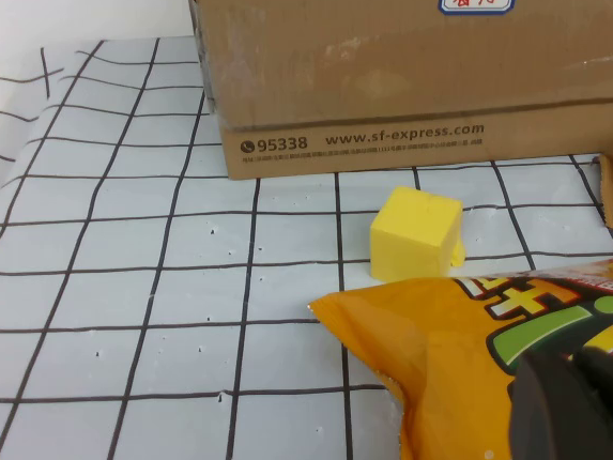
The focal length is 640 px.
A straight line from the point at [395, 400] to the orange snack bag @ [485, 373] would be 3 inches long.
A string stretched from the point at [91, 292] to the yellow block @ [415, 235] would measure 7 inches.
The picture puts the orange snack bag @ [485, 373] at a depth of 8 inches.
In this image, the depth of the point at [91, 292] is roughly 13 inches.
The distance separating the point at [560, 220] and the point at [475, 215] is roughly 2 inches.
